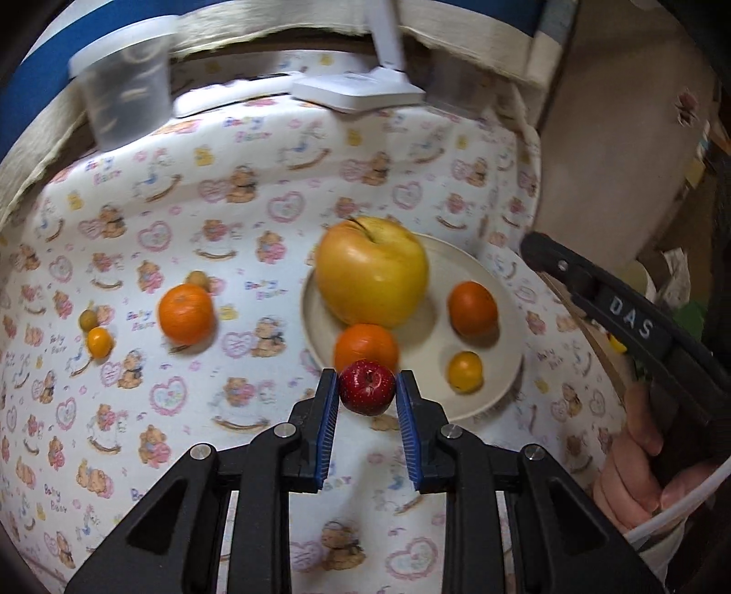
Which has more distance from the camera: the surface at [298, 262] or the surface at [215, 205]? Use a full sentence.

When the surface at [215, 205] and the surface at [298, 262] are compared by camera distance, the farther is the surface at [298, 262].

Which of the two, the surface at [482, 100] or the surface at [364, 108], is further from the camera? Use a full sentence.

As for the surface at [482, 100] and the surface at [364, 108], the farther away is the surface at [482, 100].

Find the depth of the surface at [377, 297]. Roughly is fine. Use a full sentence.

The surface at [377, 297] appears at a camera distance of 18 centimetres.

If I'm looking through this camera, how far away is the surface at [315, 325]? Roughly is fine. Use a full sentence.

The surface at [315, 325] has a depth from the camera of 21 centimetres.

